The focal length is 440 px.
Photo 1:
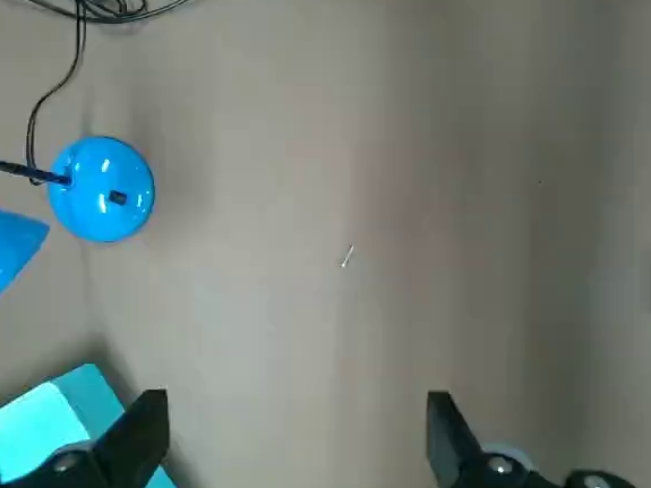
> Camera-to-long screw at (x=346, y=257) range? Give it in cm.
60.8
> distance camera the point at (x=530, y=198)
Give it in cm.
60.5
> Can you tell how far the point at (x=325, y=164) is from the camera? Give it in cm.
60.0
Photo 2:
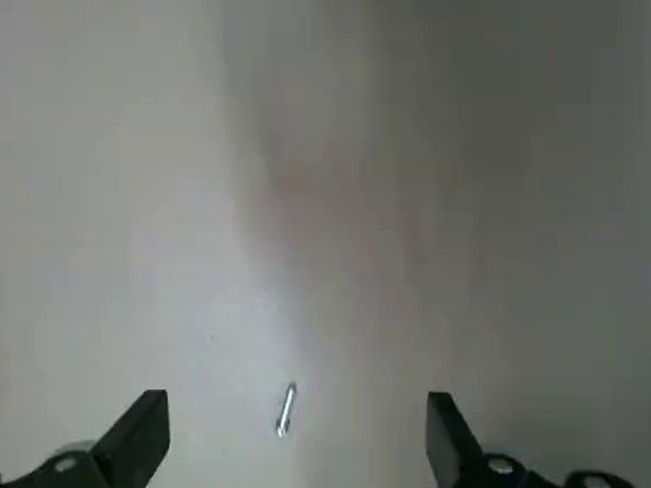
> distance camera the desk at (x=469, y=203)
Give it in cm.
26.6
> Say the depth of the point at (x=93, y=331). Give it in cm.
28.5
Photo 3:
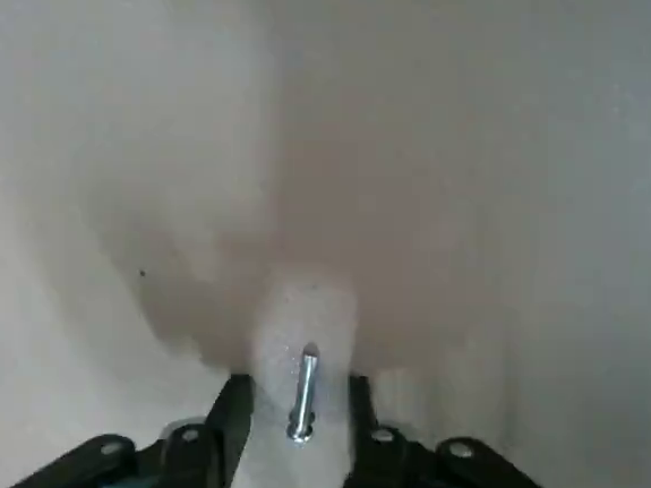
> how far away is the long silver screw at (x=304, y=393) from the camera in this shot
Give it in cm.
15.5
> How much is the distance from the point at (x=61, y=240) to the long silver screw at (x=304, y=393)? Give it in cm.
9.6
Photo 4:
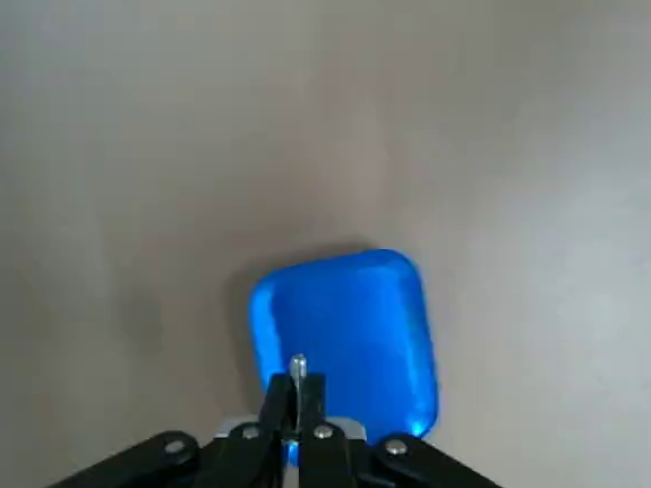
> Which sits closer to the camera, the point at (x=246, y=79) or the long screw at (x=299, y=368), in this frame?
long screw at (x=299, y=368)
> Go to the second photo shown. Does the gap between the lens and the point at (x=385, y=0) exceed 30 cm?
No.
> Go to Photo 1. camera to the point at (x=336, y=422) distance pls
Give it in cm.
62.4
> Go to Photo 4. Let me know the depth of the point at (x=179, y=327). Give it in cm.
22.2
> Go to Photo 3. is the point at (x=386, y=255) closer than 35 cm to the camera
Yes.
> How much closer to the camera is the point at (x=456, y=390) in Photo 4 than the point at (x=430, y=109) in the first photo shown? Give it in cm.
34.7
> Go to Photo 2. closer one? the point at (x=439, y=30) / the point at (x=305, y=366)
point at (x=439, y=30)
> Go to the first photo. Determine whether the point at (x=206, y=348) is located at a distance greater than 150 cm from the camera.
No.
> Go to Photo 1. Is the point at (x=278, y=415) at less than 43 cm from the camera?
No.
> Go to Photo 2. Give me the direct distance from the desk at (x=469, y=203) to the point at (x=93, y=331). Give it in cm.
25.4
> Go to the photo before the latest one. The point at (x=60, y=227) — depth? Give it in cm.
14.1
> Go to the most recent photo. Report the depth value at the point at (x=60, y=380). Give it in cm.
21.5
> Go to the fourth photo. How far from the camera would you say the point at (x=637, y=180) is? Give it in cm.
25.7
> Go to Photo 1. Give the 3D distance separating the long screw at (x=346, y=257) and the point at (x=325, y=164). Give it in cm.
13.0
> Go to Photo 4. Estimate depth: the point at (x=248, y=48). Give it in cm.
21.7
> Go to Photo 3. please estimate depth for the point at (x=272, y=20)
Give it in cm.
12.5
